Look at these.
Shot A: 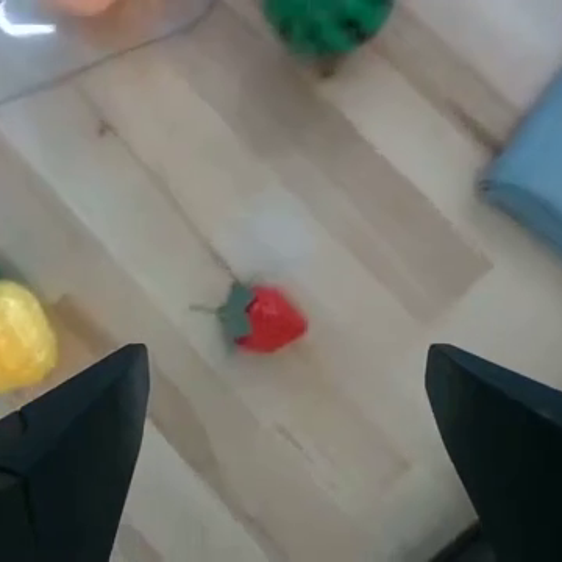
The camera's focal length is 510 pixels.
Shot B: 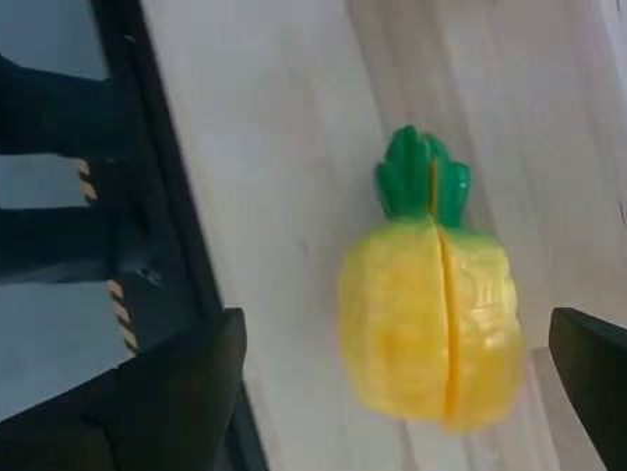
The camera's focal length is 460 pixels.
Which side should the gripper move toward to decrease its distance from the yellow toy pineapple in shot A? left
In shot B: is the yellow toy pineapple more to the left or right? right
